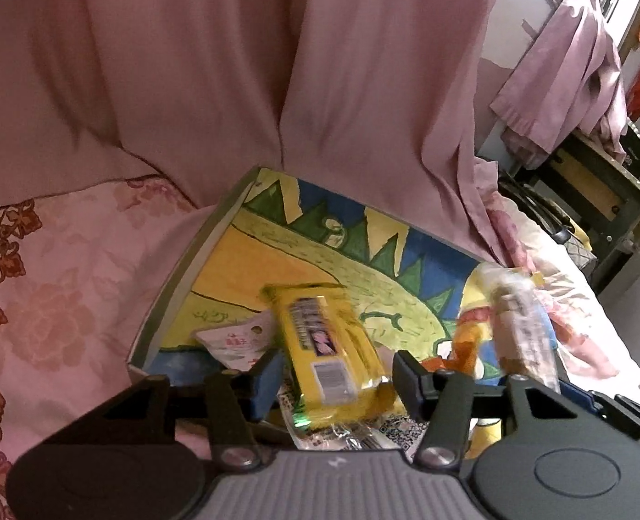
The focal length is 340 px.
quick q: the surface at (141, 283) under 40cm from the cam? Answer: yes
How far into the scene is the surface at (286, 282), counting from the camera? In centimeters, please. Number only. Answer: 27.7
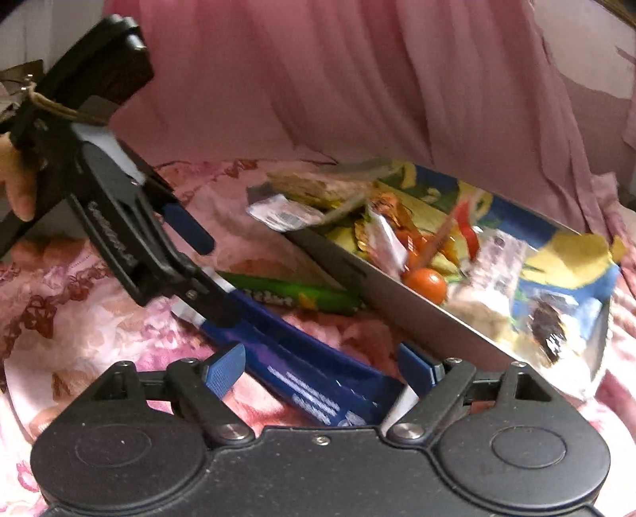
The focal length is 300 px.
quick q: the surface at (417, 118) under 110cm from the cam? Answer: yes
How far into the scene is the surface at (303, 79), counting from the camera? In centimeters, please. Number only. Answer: 45.5
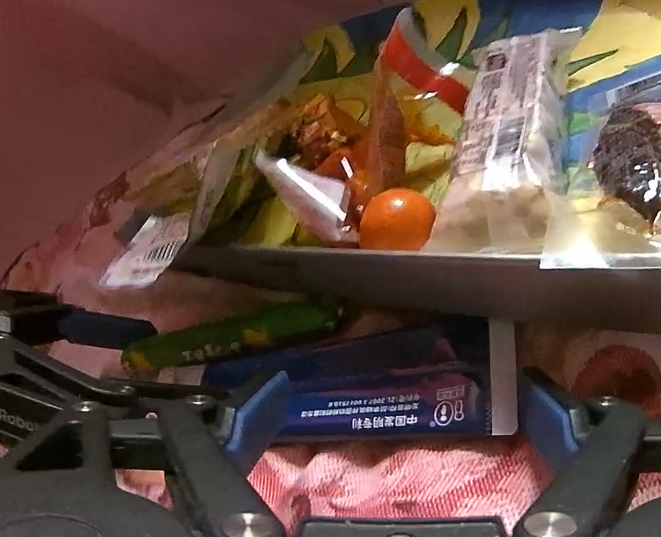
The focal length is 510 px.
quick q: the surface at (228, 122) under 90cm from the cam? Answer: yes
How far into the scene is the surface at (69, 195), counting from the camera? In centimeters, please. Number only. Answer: 52.7
